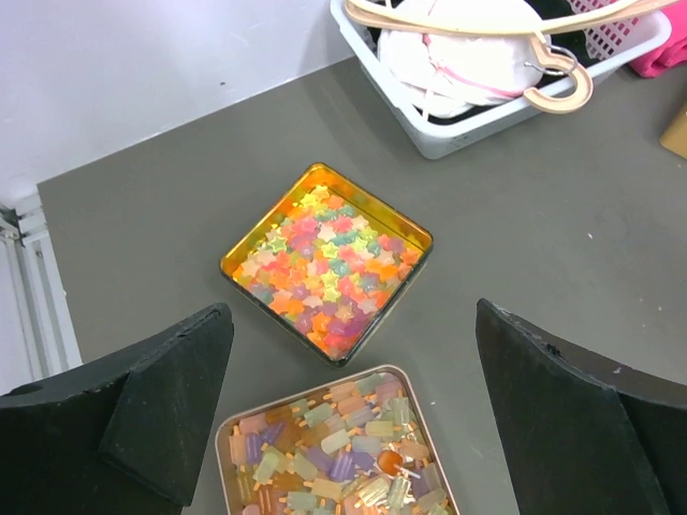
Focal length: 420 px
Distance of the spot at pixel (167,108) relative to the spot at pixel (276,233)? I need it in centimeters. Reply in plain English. In the real scene, the spot at pixel (276,233) and the spot at pixel (167,108) are separated by 23.9 centimeters, point to point.
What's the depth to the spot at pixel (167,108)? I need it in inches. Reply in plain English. The z-distance from the camera to the spot at pixel (167,108) is 21.9 inches.
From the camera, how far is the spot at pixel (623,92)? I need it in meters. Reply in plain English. The camera is separated from the spot at pixel (623,92) by 0.584 meters.
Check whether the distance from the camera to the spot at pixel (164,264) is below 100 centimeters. Yes
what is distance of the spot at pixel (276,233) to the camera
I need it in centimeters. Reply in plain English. From where the picture was taken, the spot at pixel (276,233) is about 49.7 centimeters away.
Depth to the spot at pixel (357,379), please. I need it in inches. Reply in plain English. In camera coordinates, the spot at pixel (357,379) has a depth of 16.9 inches.
